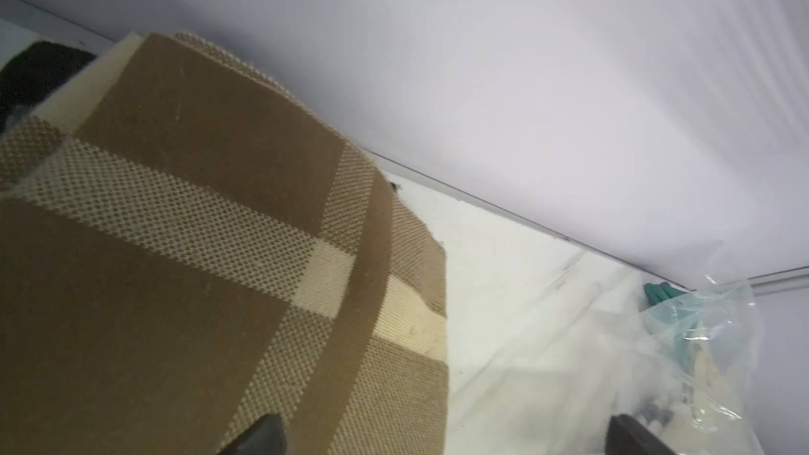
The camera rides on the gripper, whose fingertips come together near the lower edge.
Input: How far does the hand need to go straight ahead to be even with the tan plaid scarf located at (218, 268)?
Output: About 6.1 cm.
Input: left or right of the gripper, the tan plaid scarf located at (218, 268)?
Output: Left.
